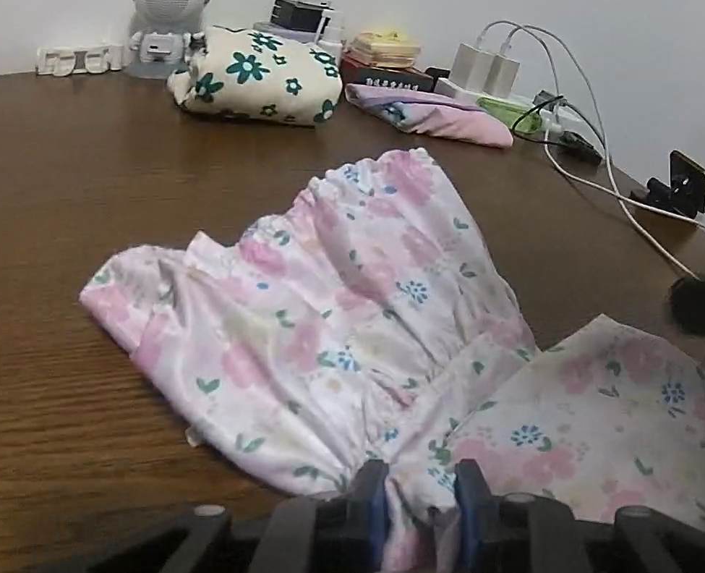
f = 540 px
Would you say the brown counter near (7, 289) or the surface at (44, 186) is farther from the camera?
The surface at (44, 186) is deeper.
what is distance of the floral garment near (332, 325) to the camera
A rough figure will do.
0.19 meters or so.
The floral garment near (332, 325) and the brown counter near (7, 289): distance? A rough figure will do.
They're about 0.15 meters apart.
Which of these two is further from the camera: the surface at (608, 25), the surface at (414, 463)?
My answer is the surface at (608, 25).
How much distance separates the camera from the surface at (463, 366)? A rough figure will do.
About 0.18 meters.
